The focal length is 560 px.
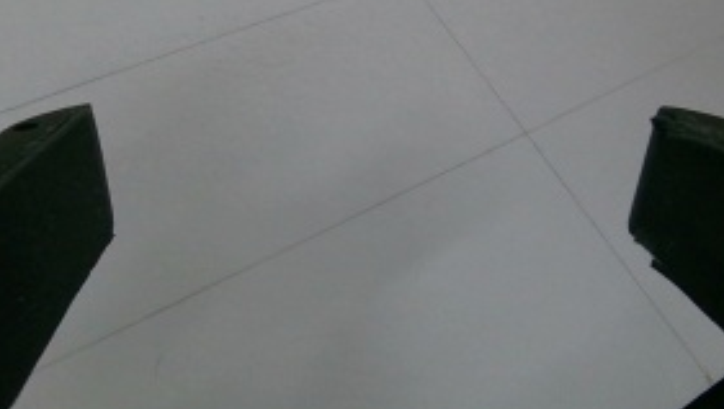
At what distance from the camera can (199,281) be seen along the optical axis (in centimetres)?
18.3

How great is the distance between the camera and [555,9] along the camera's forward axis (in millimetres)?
256

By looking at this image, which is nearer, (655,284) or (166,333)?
(166,333)

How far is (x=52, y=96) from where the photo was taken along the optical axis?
0.661 feet

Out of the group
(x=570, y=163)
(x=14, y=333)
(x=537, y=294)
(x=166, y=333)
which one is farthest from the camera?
(x=570, y=163)

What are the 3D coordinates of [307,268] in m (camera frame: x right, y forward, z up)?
(-0.019, 0.191, -0.022)

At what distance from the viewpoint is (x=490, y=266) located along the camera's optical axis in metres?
0.202

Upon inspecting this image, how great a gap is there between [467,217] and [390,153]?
0.037 metres

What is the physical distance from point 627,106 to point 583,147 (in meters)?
0.032

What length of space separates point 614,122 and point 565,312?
0.285ft

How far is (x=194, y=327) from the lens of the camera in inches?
6.98

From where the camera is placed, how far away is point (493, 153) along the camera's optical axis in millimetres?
221

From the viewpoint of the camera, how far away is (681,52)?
25.5 centimetres

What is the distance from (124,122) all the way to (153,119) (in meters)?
0.010

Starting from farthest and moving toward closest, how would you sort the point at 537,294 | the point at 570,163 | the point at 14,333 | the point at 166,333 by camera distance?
the point at 570,163
the point at 537,294
the point at 166,333
the point at 14,333

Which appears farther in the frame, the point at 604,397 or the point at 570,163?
the point at 570,163

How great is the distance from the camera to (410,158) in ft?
0.702

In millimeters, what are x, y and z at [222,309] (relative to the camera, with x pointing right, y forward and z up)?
(-45, 181, -34)

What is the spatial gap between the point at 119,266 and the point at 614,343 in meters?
0.169

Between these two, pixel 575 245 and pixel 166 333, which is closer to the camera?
pixel 166 333

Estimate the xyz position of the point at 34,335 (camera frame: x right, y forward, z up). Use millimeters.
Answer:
(-43, 72, -17)

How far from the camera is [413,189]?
0.209 m

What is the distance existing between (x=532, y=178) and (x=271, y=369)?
12.0cm
